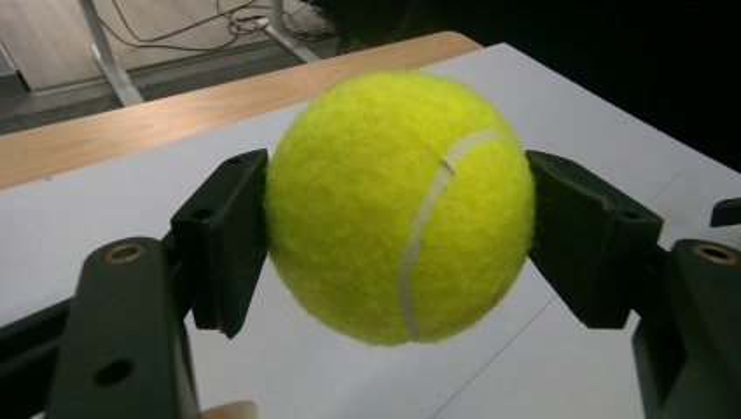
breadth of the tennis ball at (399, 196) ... 6 cm
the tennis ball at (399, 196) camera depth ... 6 cm
